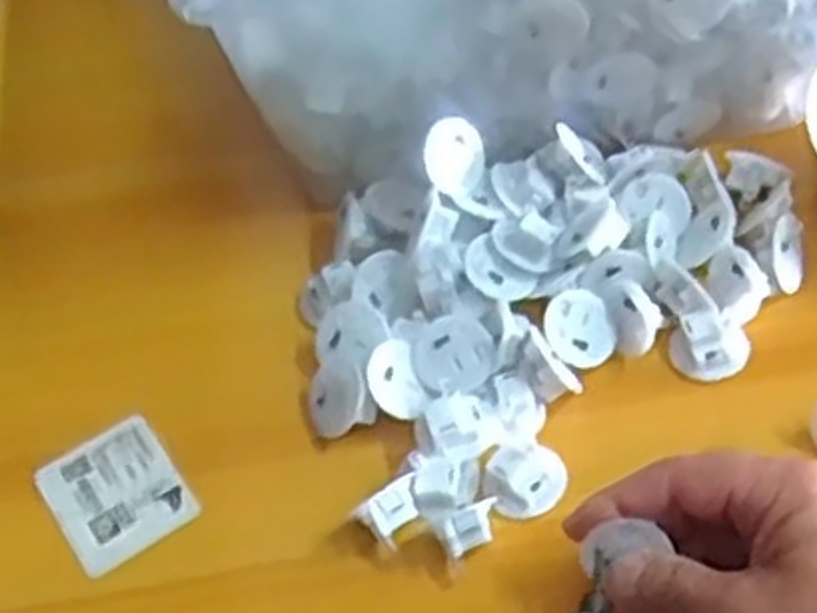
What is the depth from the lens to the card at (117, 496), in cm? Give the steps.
Edges: (59, 532), (175, 464)
True span parallel to the image plane ≈ 5.6 cm
Span in the image = √((175 − 59)² + (532 − 464)²) = 134 px
Focal length ≈ 1230 px
Depth = focal length × true span ÷ span in the image = 1230 × 5.6 ÷ 134 = 51.4 cm
